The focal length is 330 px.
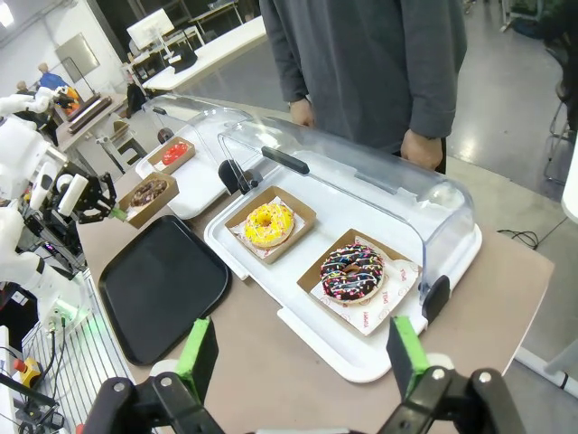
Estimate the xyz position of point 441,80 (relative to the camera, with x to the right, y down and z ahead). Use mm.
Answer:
(233, -219, 432)

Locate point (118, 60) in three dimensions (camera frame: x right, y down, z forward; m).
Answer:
(-2.987, -2.853, 4.665)

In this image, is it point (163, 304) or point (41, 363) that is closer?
point (163, 304)

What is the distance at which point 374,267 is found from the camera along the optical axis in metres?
0.456

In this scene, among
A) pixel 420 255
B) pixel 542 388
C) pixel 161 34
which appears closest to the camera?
pixel 420 255

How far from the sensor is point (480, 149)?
1684mm

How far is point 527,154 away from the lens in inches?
59.98

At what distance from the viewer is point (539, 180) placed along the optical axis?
1.386 m

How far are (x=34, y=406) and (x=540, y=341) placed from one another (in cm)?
164.5

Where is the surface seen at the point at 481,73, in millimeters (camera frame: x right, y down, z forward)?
(1594, -1242, 2181)

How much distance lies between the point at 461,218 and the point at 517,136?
71.87 inches

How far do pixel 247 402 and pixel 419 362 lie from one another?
40.0cm

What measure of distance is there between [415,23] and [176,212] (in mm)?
632

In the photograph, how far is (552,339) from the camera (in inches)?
35.29

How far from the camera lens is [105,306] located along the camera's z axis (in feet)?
2.079

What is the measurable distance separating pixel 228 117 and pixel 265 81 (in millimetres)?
2776

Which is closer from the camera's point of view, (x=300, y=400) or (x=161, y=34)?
(x=300, y=400)

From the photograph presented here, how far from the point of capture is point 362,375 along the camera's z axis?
1.227ft

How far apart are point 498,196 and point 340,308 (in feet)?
4.615

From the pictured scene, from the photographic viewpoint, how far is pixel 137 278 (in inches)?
26.44

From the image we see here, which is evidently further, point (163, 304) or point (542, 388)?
point (542, 388)

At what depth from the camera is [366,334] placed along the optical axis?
412mm

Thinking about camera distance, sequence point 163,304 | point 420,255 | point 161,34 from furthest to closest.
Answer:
point 161,34 → point 163,304 → point 420,255
